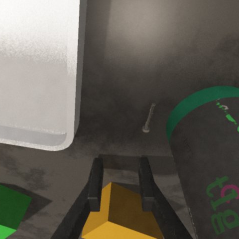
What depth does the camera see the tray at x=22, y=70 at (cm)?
10.2 centimeters from the camera.
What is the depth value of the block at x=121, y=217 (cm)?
Looks like 15.1 centimeters.
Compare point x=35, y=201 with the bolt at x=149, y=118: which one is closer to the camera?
The closer one is the bolt at x=149, y=118.
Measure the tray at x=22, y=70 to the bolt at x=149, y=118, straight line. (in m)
Looks like 0.087 meters.
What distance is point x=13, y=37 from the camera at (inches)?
I'd estimate 3.6 inches.
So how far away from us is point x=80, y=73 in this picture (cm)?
10.0 centimeters.
